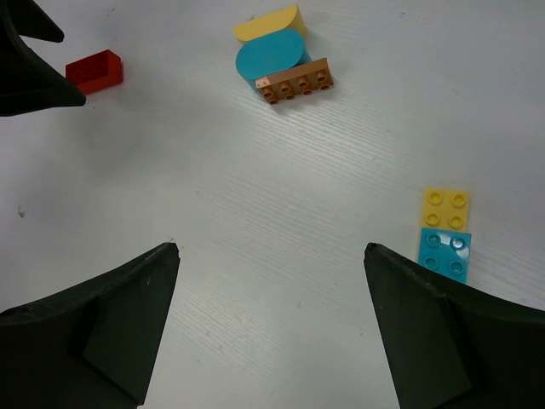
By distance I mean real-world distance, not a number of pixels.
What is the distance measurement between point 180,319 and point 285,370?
0.11 meters

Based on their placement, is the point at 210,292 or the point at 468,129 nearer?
the point at 468,129

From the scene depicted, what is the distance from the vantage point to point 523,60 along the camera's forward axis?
0.825ft

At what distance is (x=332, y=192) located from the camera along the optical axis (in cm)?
28.6

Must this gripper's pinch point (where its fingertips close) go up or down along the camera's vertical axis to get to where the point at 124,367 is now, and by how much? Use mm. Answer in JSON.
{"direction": "down", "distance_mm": 27}

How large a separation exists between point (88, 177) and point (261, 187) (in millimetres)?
210

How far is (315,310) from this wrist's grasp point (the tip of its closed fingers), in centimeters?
15.2

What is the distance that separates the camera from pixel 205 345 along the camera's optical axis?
308mm

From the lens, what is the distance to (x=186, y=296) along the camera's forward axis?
321 millimetres

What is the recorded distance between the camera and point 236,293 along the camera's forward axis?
304 mm

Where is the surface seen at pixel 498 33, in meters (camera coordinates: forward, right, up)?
(0.259, 0.179, 0.132)

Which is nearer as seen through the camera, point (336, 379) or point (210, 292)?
point (336, 379)

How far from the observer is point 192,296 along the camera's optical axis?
31.8 centimetres

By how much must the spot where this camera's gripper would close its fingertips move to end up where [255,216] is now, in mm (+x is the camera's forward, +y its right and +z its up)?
(158, -13, 8)

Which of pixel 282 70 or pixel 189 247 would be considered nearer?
pixel 282 70

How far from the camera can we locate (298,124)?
0.997 ft

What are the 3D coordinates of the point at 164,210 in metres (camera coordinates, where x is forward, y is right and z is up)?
(0.340, -0.106, -0.008)

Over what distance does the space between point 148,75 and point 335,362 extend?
34.3 centimetres

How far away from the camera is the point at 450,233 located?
227mm

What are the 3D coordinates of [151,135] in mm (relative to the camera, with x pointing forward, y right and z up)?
(357, -126, 72)

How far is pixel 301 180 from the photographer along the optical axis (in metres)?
0.30

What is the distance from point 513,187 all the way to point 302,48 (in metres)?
0.20

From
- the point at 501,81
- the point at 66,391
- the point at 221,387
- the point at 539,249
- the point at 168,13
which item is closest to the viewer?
the point at 66,391

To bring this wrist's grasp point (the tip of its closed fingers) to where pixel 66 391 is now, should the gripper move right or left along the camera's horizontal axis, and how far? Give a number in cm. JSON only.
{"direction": "left", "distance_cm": 4.4}

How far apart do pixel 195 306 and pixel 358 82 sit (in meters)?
0.25

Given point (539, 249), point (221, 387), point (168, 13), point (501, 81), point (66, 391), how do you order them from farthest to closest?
point (168, 13) → point (221, 387) → point (501, 81) → point (539, 249) → point (66, 391)

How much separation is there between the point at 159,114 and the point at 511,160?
12.70 inches
